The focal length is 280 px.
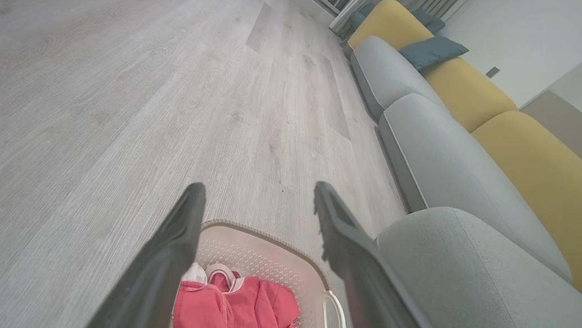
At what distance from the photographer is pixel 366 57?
251.5cm

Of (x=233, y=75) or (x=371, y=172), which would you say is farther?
(x=371, y=172)

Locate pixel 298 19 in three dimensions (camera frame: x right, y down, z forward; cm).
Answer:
(7.4, -152.4, 283.6)

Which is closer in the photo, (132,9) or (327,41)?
(132,9)

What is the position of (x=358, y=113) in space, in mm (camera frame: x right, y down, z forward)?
(466, -358, 1959)

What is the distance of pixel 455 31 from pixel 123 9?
3573mm

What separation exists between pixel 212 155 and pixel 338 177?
0.59m

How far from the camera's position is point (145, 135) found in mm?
693

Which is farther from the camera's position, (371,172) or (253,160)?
(371,172)

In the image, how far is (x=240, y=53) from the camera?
1.41m

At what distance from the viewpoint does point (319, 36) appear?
293.2cm

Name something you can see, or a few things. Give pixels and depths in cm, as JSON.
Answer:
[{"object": "cushions", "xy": [544, 188], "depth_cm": 150.2}]

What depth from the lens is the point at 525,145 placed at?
1.70 m

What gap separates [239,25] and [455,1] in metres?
3.28

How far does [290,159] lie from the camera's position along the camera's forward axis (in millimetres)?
1053

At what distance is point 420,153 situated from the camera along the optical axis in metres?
1.47

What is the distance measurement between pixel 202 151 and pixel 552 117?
2.50m

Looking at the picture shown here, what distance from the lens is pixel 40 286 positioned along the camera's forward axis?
385 millimetres
